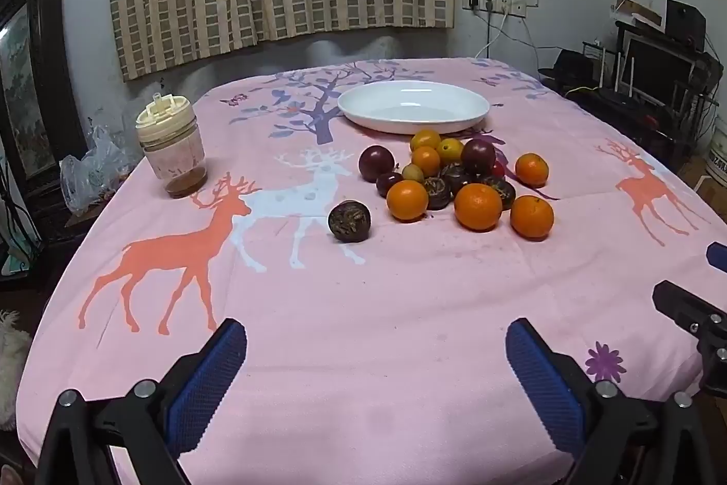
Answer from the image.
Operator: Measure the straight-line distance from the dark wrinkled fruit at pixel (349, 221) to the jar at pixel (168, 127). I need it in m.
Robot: 0.252m
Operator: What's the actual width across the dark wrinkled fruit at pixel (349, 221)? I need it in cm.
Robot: 3.7cm
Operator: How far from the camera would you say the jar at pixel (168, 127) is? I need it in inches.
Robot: 11.9in
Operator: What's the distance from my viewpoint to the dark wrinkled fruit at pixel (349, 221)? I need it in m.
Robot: 0.272m
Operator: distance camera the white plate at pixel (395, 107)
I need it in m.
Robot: 0.542m
